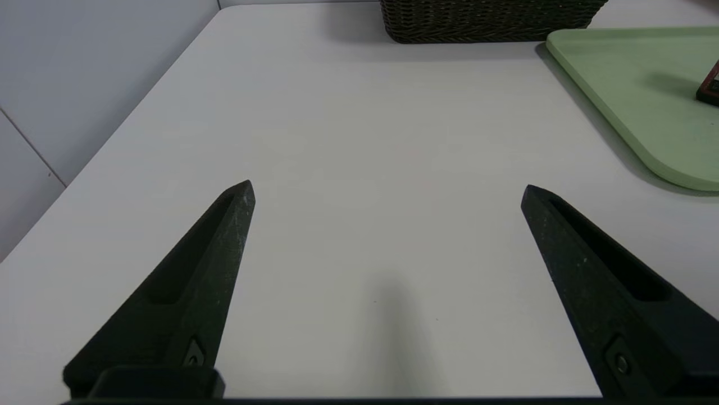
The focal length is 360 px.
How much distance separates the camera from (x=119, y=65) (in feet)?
1.120

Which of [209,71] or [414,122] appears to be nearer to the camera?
[414,122]

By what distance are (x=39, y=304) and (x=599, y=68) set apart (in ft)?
1.634

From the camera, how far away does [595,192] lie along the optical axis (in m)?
0.246

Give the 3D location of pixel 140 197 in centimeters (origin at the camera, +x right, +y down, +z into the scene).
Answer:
(-15.5, -0.5, 25.5)

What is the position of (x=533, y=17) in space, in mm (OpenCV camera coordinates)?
(198, -212, 406)

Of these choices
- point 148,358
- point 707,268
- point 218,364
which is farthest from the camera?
point 707,268

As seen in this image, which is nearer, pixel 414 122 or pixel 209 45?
pixel 414 122

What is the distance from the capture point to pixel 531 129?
301 millimetres

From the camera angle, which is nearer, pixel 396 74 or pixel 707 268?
pixel 707 268

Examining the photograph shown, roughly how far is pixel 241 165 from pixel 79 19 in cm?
18.4

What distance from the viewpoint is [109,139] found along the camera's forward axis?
1.005 ft

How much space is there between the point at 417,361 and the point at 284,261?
9.2 centimetres

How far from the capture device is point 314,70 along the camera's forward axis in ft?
1.277

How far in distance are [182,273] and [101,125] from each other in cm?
31.5

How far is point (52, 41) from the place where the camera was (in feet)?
0.877

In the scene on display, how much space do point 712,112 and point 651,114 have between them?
0.168 feet

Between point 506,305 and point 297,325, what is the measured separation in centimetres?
10.9

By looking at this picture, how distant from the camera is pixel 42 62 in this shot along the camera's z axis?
10.21 inches

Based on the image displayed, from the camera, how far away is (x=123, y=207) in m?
0.249

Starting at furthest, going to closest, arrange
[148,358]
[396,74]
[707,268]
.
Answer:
1. [396,74]
2. [707,268]
3. [148,358]

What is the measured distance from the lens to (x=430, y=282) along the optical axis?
20.0 centimetres

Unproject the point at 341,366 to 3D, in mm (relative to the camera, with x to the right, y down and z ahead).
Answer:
(-8, 76, 169)
